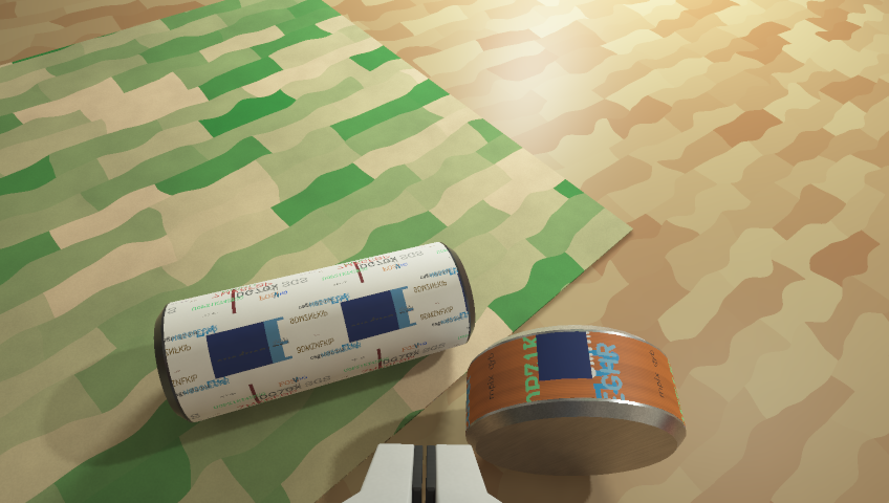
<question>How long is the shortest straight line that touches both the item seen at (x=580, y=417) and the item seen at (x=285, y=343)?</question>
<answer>roughly 18 mm</answer>
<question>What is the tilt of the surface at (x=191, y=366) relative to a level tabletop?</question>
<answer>roughly 35°</answer>
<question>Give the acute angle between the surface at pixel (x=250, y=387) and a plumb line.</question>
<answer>roughly 20°</answer>
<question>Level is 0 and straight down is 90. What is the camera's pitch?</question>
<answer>roughly 52°</answer>
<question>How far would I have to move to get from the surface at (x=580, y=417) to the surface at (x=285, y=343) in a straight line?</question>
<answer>roughly 119 mm</answer>
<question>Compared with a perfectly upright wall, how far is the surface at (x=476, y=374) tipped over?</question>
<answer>roughly 17°</answer>
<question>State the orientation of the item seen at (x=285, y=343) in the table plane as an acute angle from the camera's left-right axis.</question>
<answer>roughly 20°</answer>
